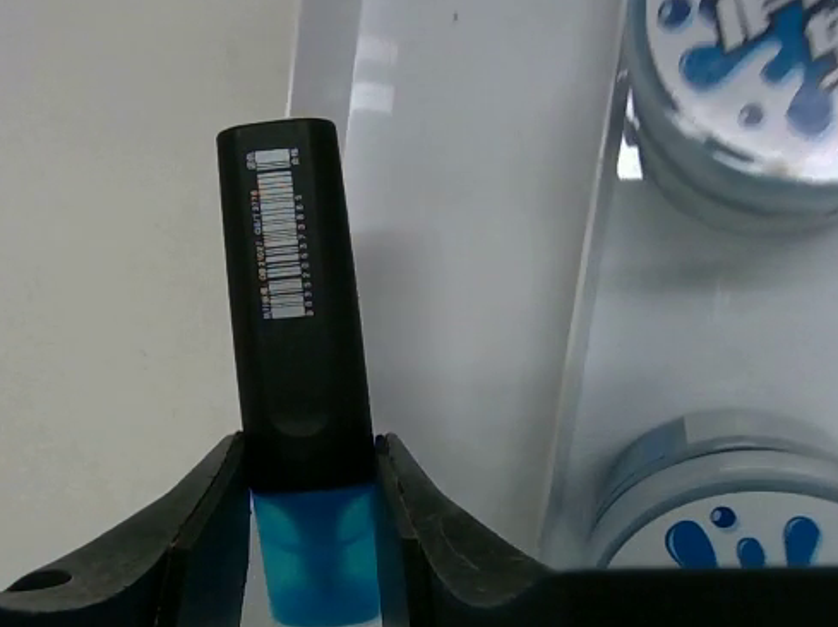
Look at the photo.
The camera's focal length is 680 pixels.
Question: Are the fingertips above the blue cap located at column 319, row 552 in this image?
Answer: yes

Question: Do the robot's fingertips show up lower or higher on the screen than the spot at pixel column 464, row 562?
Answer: higher

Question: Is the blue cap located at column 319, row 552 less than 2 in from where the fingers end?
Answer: yes

